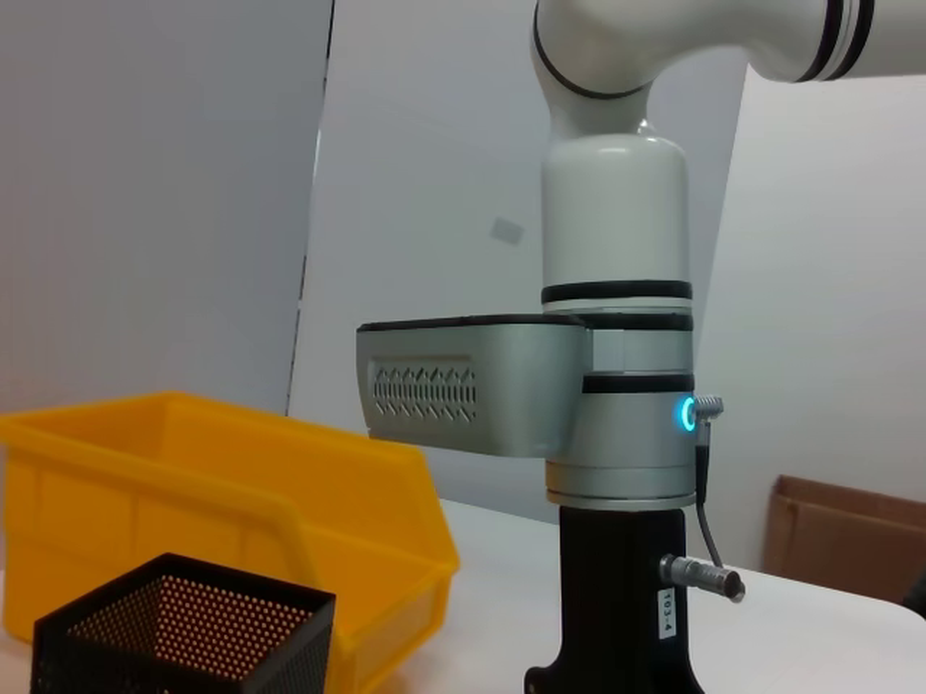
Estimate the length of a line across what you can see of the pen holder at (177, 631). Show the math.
Actual span ≈ 9.5 cm
Edge pixels: (35, 623), (333, 623)
Span in the image = 333 - 35 = 298 px
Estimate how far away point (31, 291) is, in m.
0.545
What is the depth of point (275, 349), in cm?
86.8
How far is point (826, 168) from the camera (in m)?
2.299
